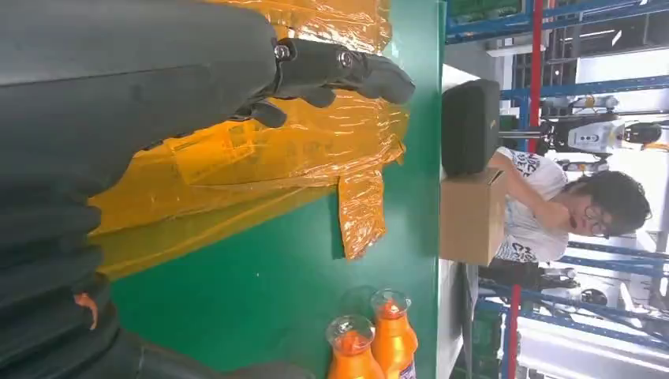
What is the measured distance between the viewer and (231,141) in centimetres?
29.3

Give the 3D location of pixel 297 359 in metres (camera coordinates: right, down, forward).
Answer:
(-0.052, 0.207, 0.414)

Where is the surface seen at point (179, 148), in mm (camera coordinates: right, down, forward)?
(-119, -32, 251)

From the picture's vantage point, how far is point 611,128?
287.4 cm

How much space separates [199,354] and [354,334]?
0.702ft

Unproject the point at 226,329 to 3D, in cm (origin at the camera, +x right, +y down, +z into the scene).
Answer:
(-10.7, 13.0, 31.8)

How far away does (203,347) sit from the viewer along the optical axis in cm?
29.7

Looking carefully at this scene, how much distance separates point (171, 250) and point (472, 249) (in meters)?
0.78

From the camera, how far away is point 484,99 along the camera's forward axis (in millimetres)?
801

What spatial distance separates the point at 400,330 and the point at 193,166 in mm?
422

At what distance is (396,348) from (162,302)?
388 millimetres

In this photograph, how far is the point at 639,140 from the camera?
9.443ft

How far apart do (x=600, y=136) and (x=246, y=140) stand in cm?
355.4

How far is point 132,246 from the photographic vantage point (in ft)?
0.78

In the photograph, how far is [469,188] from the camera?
0.84 m

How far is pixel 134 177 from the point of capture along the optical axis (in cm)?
22.5

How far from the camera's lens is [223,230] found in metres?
0.30

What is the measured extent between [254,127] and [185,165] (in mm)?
81
